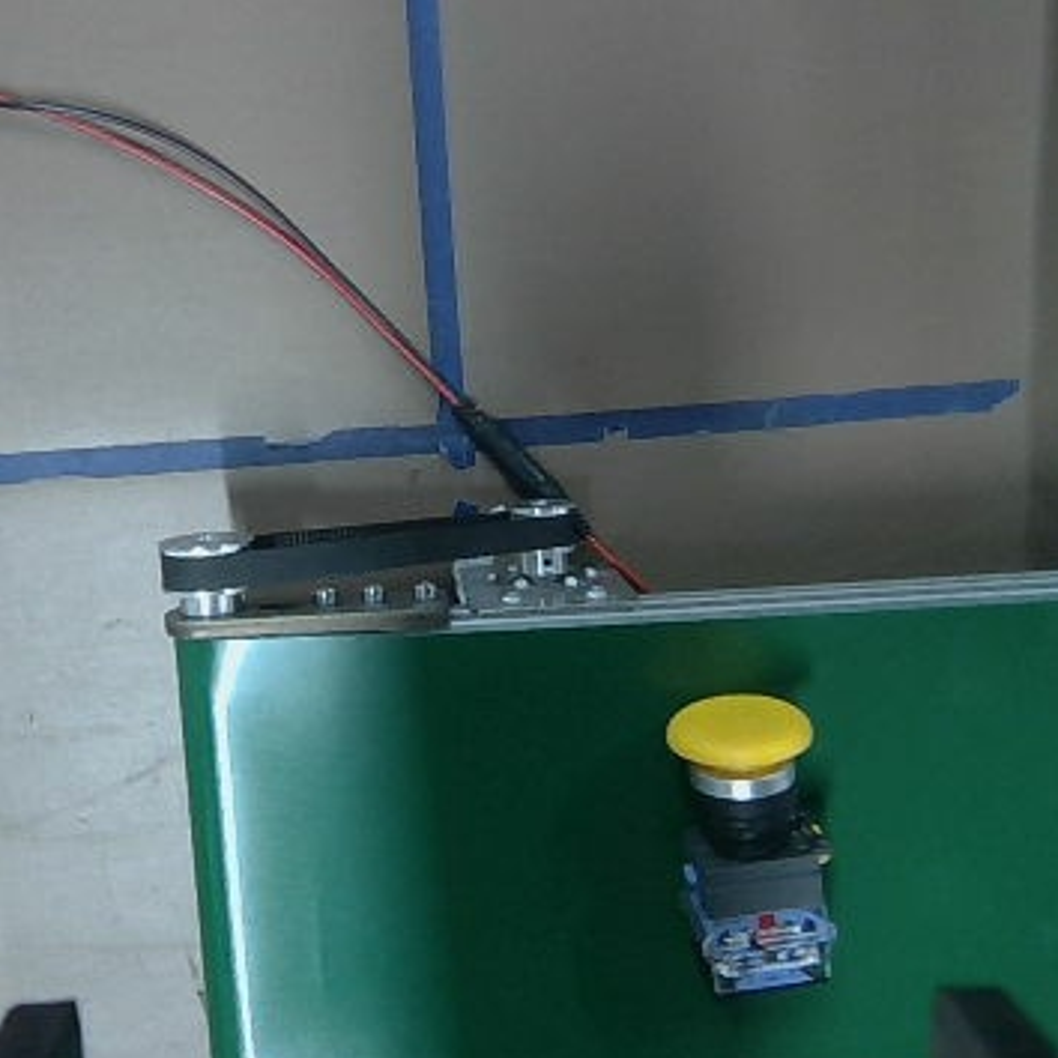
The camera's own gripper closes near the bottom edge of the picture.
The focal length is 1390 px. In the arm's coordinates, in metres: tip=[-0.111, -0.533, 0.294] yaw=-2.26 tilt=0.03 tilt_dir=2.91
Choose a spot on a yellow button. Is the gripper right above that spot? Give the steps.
Yellow button: pixel (733, 733)
Spot straight below the gripper: (427, 617)
Offset right in the image ≈ 0.085 m
Offset up in the image ≈ -0.032 m
Image right, in the arm's axes = (cos(yaw), sin(yaw)) = (cos(-2.26), sin(-2.26)) = (-0.636, -0.772)
Image up, in the arm's axes = (-sin(yaw), cos(yaw)) = (0.772, -0.636)
Move = offset right × image right + offset up × image up = 0.085 × (-0.636, -0.772) + (-0.032) × (0.772, -0.636) = (-0.079, -0.045) m
Goal = tip + move = (-0.111, -0.533) + (-0.079, -0.045) = (-0.190, -0.578) m
Length of the move = √((-0.079)² + (-0.045)²) = 0.091 m
Lined up (within 0.02 m)? 0.091 ≥ 0.02, so no
